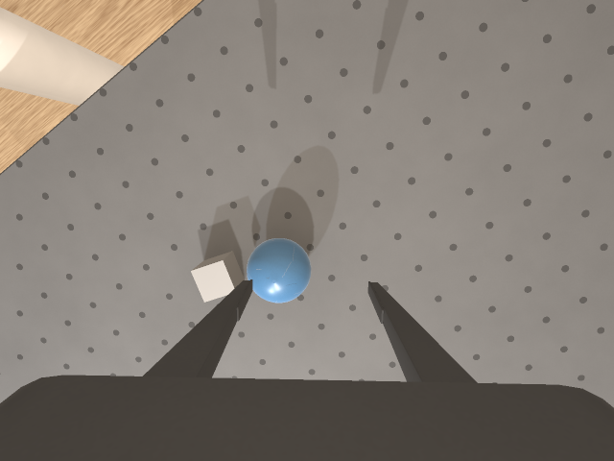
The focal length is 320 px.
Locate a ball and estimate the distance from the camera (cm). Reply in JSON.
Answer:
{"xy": [278, 270], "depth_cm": 19.5}

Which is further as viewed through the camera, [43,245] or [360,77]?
[43,245]

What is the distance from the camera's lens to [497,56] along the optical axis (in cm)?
20.2

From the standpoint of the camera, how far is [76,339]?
0.260 m

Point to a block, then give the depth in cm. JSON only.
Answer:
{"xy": [217, 276], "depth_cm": 21.7}

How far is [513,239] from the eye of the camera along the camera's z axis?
0.224 m

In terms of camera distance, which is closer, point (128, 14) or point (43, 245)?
point (43, 245)

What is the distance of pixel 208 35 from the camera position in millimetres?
209

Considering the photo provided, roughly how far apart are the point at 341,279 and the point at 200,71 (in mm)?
172

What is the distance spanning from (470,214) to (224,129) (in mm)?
178

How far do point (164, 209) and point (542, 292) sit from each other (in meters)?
0.277

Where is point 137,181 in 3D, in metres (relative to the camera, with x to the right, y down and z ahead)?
(-0.121, -0.035, 0.231)

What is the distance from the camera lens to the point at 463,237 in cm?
22.6

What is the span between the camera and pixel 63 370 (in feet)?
0.876

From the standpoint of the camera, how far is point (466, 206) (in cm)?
22.2

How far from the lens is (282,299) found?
0.203 m

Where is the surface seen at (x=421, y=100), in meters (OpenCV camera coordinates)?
(0.074, -0.084, 0.210)

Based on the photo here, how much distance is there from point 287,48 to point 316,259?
0.142 meters

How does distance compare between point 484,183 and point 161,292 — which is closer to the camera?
point 484,183
